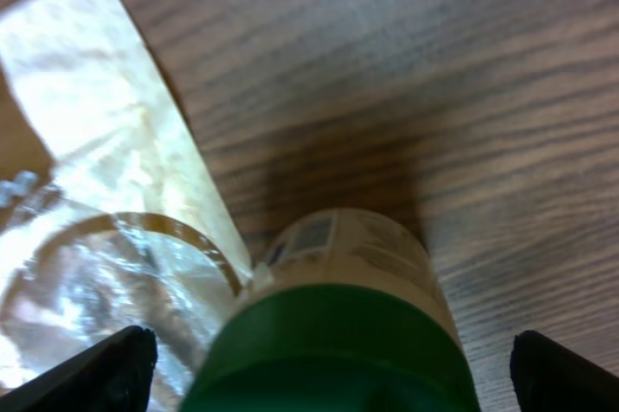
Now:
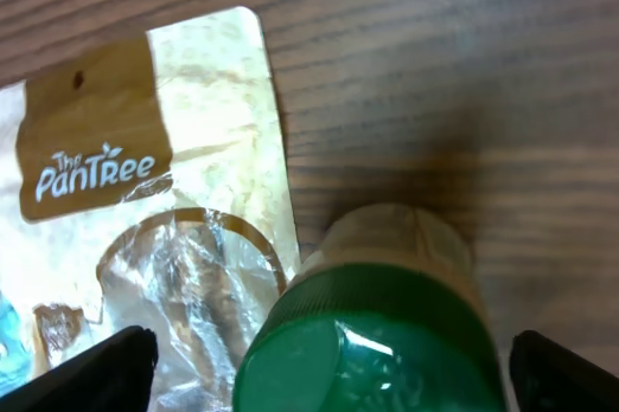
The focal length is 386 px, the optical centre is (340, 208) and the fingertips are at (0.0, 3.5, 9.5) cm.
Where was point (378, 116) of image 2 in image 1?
[292, 65]
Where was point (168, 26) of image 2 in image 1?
[4, 14]
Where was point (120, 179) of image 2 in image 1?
out of view
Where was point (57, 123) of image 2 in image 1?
out of view
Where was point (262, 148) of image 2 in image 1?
[159, 126]
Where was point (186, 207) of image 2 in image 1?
[89, 218]
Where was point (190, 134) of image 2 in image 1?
[69, 132]
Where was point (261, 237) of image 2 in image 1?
[191, 230]
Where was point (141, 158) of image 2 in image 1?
[15, 175]
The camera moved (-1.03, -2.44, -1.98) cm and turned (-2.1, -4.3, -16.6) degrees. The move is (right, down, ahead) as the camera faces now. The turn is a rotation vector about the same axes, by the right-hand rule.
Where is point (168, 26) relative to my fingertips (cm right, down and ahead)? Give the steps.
In image 1: (4, 14)
Lens distortion: small
Without the rotation = (4, 14) rotated by (2.1, 4.3, 16.6) degrees = (112, -75)
Disparity in y = -75 - 26 = -101 px
Pixels from centre = -75 - 208 = -283 px
Depth = (focal length * move down - pixels from centre * move ahead) / disparity = (386 * (-2.44) - (-283) * (-1.98)) / (-101) = (-941.84 - 560.34) / (-101) = -1502.18 / (-101) = 14.9 cm
Right of the camera = (x - centre x) * depth / focal length = (168 - 340) * 14.9 / 386 = -6.6 cm
Down from the camera = (y - centre y) * depth / focal length = (26 - 208) * 14.9 / 386 = -7.0 cm
Offset = (right, down, depth) - fingertips = (-6.6, -7.0, 14.9) - (0.0, 3.5, 9.5) = (-6.6, -10.5, 5.4) cm
If I closed now, would that point be between the fingertips? no
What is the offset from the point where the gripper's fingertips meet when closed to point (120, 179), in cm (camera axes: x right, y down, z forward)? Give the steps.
In image 1: out of view, so can't triangulate
Depth ~ 15.3 cm
Right of the camera = (x - centre x) * depth / focal length = (120 - 340) * 15.3 / 386 = -8.7 cm
Down from the camera = (y - centre y) * depth / focal length = (179 - 208) * 15.3 / 386 = -1.1 cm
Offset = (right, down, depth) - fingertips = (-8.7, -1.1, 15.3) - (0.0, 3.5, 9.5) = (-8.7, -4.6, 5.8) cm
If I closed now, would that point be between the fingertips? no
